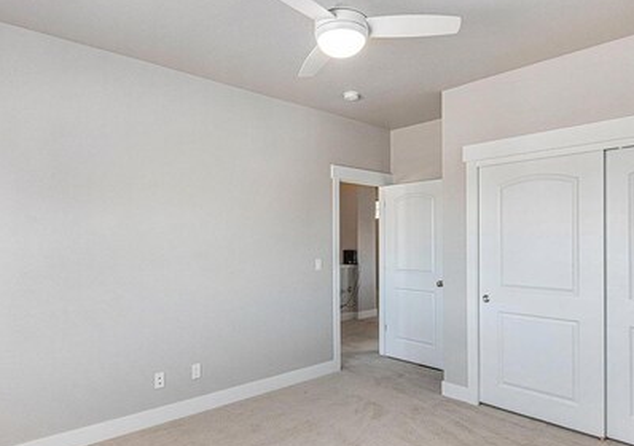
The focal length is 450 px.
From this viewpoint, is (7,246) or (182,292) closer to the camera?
(7,246)

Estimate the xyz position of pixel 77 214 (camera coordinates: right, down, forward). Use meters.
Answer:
(-1.56, -0.05, 2.98)

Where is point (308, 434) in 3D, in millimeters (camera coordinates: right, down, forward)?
(-62, 1468, 3029)

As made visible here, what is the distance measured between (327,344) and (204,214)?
1.83 meters

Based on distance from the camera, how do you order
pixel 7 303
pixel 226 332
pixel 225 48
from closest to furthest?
pixel 7 303 < pixel 225 48 < pixel 226 332

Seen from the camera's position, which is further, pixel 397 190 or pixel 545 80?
pixel 397 190

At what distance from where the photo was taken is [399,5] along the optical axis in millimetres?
2580

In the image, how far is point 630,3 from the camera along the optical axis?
2591 mm

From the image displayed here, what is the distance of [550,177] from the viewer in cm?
331

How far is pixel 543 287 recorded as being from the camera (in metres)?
3.30

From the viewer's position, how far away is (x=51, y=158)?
2.90 m

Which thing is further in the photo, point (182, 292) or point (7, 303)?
point (182, 292)

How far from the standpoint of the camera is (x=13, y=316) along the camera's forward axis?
8.78ft

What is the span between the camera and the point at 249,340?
12.6 feet

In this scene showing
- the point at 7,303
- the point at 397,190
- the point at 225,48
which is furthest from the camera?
the point at 397,190

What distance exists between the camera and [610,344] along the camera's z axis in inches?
116

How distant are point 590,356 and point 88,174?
141 inches

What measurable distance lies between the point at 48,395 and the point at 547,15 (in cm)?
375

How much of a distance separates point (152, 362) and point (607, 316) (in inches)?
125

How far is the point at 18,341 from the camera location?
8.80 ft

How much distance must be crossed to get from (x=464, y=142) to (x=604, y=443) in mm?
2396

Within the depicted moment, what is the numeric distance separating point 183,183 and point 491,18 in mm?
2352

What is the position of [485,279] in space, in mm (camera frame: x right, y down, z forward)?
(1353, 468, 3639)
